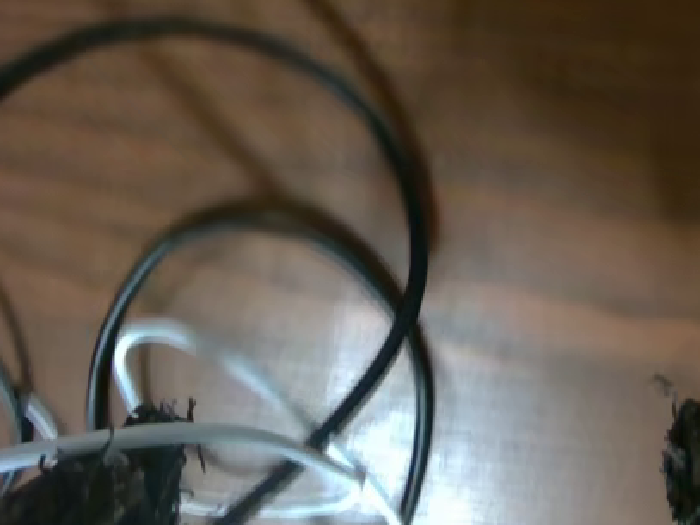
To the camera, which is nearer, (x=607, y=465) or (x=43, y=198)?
(x=607, y=465)

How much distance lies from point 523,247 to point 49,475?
11.2cm

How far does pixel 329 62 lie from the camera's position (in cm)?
14.6

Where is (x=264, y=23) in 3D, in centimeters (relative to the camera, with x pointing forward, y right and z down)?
(14.9, -2.2, -6.3)

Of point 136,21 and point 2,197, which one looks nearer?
point 136,21

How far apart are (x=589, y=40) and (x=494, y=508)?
0.433 feet

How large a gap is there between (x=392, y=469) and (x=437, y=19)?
0.127 m

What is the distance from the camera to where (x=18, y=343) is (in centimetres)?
19.3

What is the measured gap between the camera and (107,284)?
0.179 m

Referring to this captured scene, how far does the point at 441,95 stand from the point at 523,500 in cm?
11.7

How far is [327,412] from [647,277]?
98mm

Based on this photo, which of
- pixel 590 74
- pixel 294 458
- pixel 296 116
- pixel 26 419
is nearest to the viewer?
pixel 590 74

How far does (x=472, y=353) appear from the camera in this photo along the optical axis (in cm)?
15.3

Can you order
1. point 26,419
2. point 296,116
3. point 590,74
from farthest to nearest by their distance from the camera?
1. point 26,419
2. point 296,116
3. point 590,74

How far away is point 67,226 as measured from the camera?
178 millimetres

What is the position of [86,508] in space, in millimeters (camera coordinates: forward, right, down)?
(75, -33, 31)

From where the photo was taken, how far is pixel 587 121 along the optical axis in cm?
13.2

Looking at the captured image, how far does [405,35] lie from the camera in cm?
14.0

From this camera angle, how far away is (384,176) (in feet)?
0.489

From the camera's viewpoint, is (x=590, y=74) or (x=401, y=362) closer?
(x=590, y=74)

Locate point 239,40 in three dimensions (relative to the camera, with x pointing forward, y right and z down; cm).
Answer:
(15.2, -2.9, -5.9)

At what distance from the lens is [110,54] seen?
6.38 inches

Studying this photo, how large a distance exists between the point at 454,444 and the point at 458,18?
117 mm
